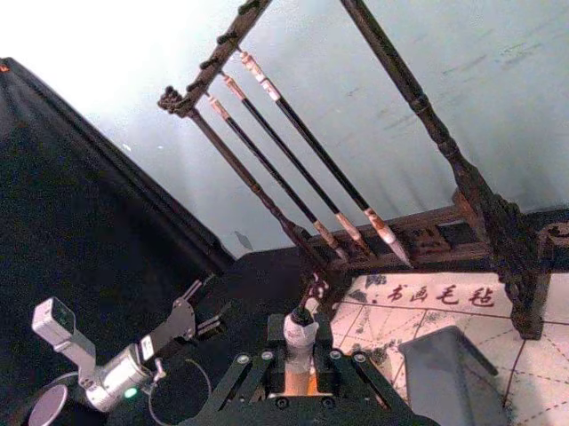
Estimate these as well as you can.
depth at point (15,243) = 0.873 metres
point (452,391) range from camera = 0.222 metres
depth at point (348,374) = 0.128 metres
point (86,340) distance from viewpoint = 0.446 metres
